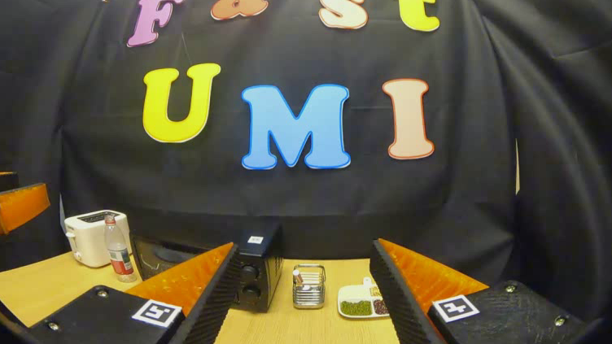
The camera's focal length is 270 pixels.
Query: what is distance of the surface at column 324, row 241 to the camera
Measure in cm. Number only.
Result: 82.7
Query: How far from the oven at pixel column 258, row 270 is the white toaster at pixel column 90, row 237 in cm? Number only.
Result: 50.1
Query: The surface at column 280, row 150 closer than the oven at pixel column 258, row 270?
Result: no
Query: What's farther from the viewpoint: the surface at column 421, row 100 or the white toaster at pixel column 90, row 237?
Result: surface at column 421, row 100
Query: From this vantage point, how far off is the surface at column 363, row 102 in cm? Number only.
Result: 79.9
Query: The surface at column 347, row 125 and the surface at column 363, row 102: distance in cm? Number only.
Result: 10.0
